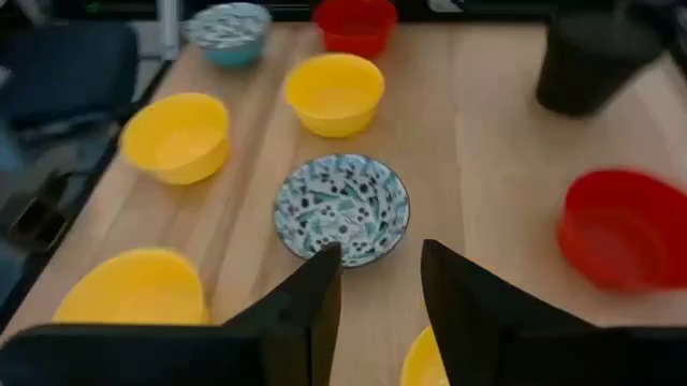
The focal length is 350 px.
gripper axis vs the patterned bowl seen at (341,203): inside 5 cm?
no
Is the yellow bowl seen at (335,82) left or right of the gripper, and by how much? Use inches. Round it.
1 in to the left or so.
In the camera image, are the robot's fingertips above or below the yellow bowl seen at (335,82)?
In the camera image, the robot's fingertips are below the yellow bowl seen at (335,82).
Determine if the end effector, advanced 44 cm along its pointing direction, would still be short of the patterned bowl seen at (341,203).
no
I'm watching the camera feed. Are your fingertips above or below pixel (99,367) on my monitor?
In the image, the fingertips are above pixel (99,367).
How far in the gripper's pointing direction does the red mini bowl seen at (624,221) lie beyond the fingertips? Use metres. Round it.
Something like 0.21 m.
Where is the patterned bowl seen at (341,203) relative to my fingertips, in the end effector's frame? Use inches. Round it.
The gripper should go 1 in to the left, 3 in down and 8 in forward.
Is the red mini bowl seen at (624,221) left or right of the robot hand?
Looks like right.
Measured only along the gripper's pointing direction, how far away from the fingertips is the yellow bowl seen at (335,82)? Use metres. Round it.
Something like 0.38 m.
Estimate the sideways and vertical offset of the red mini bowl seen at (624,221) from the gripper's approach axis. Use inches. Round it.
The sideways and vertical offset from the gripper's axis to the red mini bowl seen at (624,221) is 10 in to the right and 3 in down.
